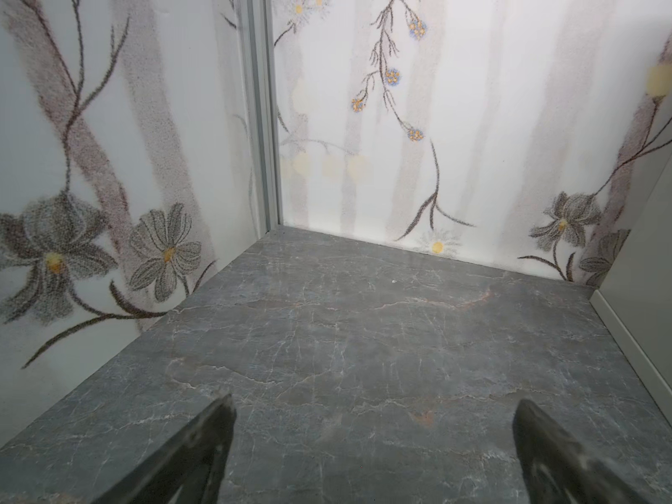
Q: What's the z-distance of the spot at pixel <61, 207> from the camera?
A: 0.273 m
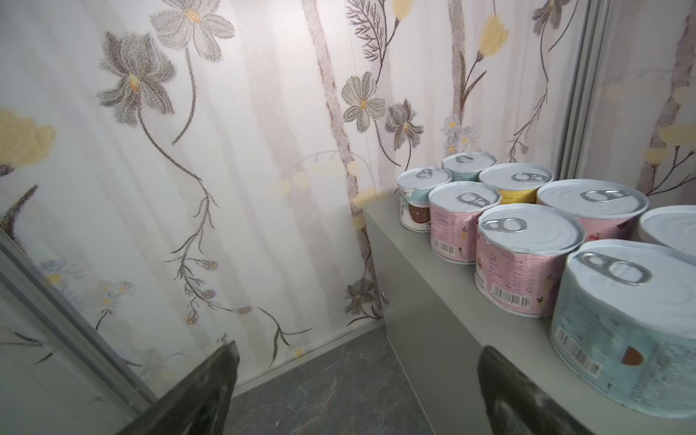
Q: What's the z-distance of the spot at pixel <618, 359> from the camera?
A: 0.137 m
